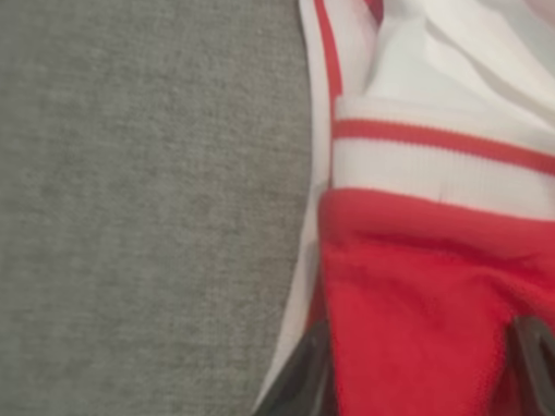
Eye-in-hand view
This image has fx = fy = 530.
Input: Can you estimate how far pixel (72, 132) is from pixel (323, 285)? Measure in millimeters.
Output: 58
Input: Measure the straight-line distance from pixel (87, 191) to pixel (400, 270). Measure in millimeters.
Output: 61
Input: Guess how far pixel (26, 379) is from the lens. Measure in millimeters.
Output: 95
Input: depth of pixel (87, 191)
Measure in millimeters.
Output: 116
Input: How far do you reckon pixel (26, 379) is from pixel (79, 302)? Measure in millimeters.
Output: 15
